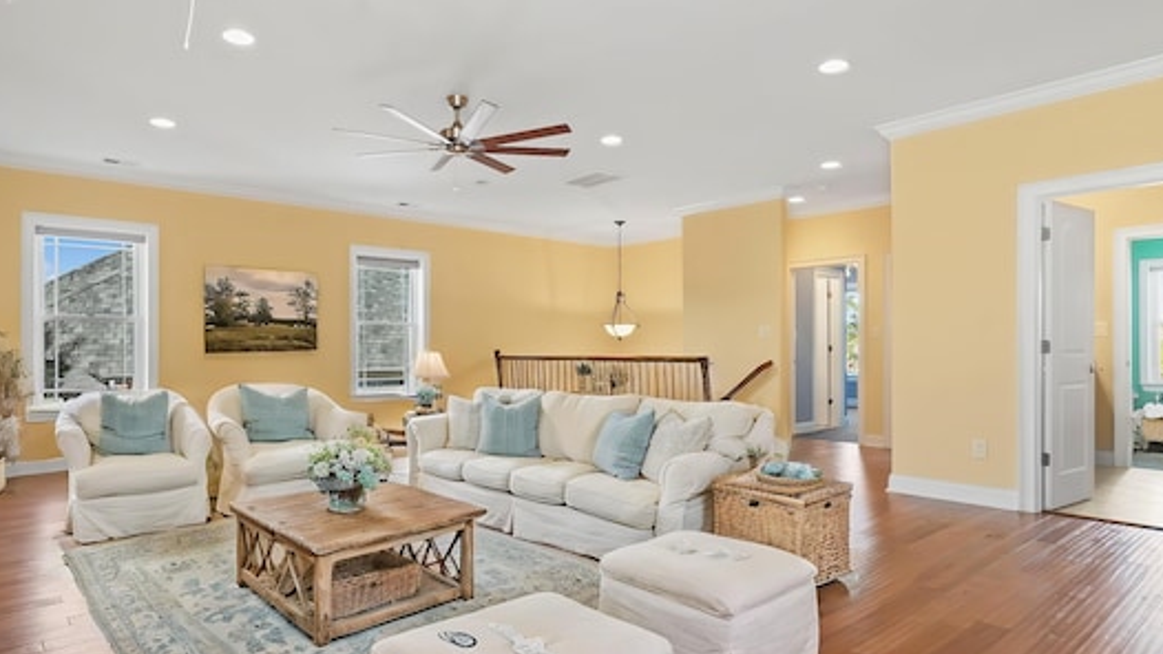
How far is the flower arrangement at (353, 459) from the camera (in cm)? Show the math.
Edge pixels: (306, 460), (390, 460)
True size: about 38.3 cm
Size in pixels = 390 - 306 = 84 px
Focal length: about 690 px
Depth = focal length * true size / size in pixels = 690 * 38.3 / 84 = 314.6 cm
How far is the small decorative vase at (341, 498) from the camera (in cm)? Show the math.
Edge pixels: (316, 484), (365, 495)
True size: about 23.6 cm
Size in pixels = sqrt((365 - 316)^2 + (495 - 484)^2) = 50 px
Depth = focal length * true size / size in pixels = 690 * 23.6 / 50 = 325.7 cm
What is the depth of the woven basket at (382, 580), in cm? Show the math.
Edge pixels: (332, 594), (421, 569)
True size: about 40.4 cm
Size in pixels = sqrt((421 - 332)^2 + (594 - 569)^2) = 92 px
Depth = focal length * true size / size in pixels = 690 * 40.4 / 92 = 303.0 cm
